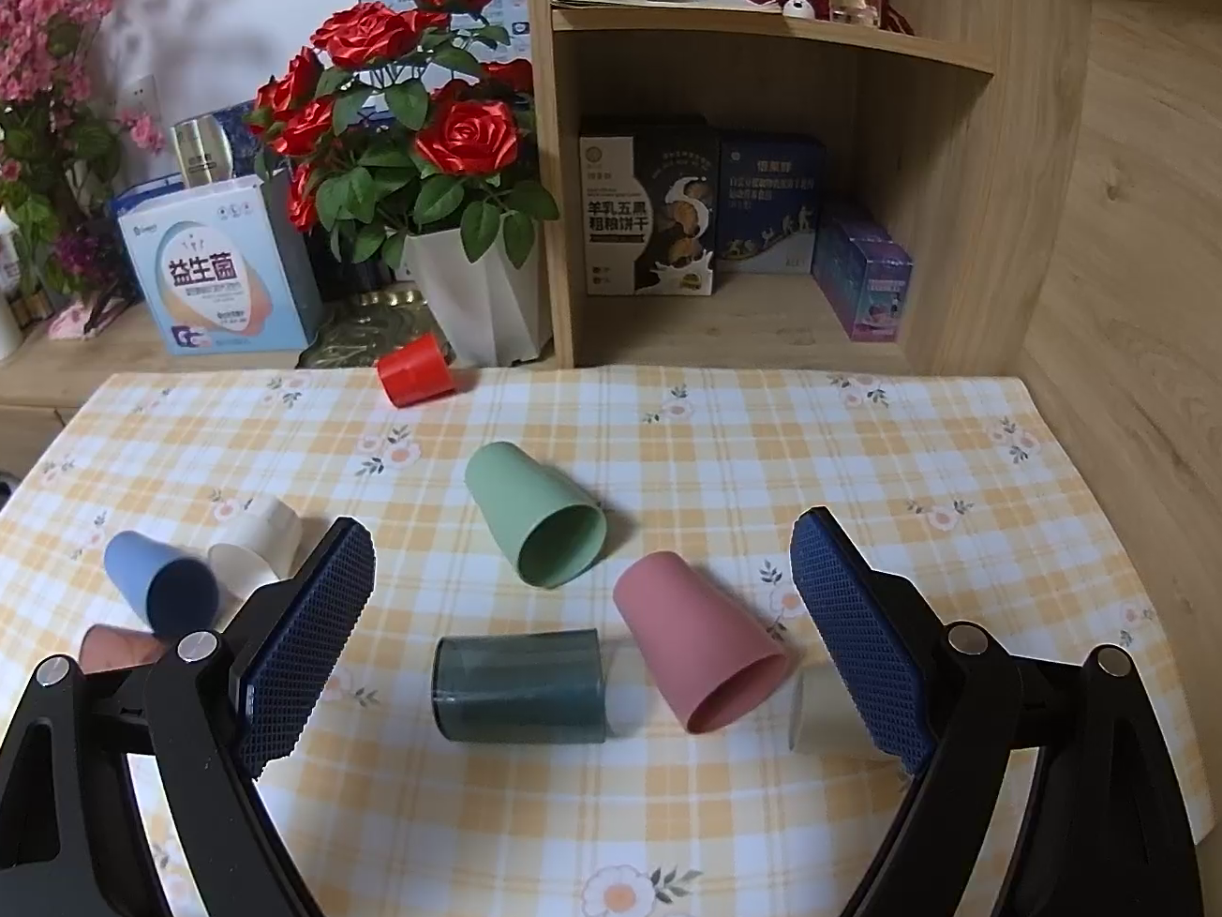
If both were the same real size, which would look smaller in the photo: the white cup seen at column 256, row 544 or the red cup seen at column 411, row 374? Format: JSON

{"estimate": "the red cup"}

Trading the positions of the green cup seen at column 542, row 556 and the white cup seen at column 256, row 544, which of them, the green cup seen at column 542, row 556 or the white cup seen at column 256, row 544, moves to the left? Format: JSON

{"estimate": "the green cup"}

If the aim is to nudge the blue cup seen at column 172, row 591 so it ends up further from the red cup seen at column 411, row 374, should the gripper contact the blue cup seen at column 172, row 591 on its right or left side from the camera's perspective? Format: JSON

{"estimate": "right"}

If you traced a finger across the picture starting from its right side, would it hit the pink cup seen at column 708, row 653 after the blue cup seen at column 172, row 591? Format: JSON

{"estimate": "no"}

